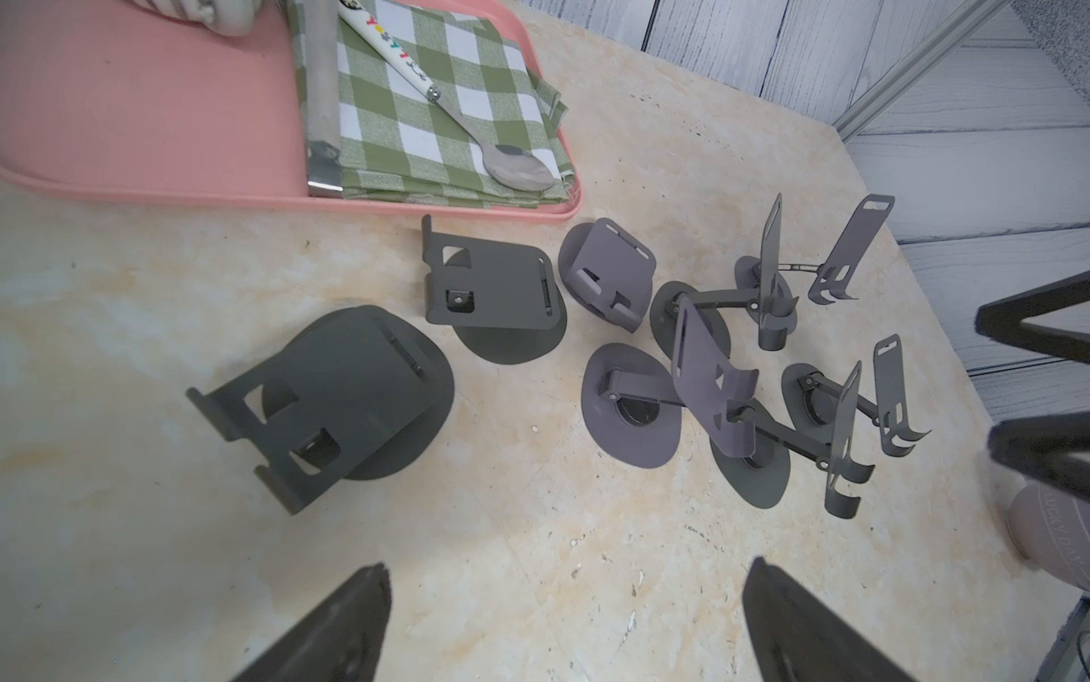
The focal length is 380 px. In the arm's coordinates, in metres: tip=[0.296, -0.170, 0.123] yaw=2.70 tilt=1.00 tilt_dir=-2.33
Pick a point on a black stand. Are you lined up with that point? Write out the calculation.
Black stand: pixel (330, 401)
Going straight down, the gripper lands at: (458, 569)
Error right in the image ≈ -0.068 m
Error up in the image ≈ 0.063 m
Image right, in the arm's axes = (cos(yaw), sin(yaw)) = (cos(2.70), sin(2.70)) = (-0.904, 0.427)
Image up, in the arm's axes = (-sin(yaw), cos(yaw)) = (-0.427, -0.904)
Move = error right × image right + error up × image up = -0.068 × (-0.904, 0.427) + 0.063 × (-0.427, -0.904) = (0.035, -0.086) m
Target = tip + move = (0.296, -0.170) + (0.035, -0.086) = (0.331, -0.256) m
Length of the move = √(0.035² + (-0.086)²) = 0.093 m
Lined up (within 0.02 m)? 0.093 ≥ 0.02, so no
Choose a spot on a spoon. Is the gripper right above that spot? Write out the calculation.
Spoon: pixel (434, 92)
Going straight down, the gripper lands at: (458, 569)
Error right in the image ≈ -0.053 m
Error up in the image ≈ 0.268 m
Image right, in the arm's axes = (cos(yaw), sin(yaw)) = (cos(2.70), sin(2.70)) = (-0.904, 0.427)
Image up, in the arm's axes = (-sin(yaw), cos(yaw)) = (-0.427, -0.904)
Move = error right × image right + error up × image up = -0.053 × (-0.904, 0.427) + 0.268 × (-0.427, -0.904) = (-0.067, -0.265) m
Target = tip + move = (0.296, -0.170) + (-0.067, -0.265) = (0.229, -0.435) m
Length of the move = √((-0.067)² + (-0.265)²) = 0.273 m
Lined up (within 0.02 m)? 0.273 ≥ 0.02, so no
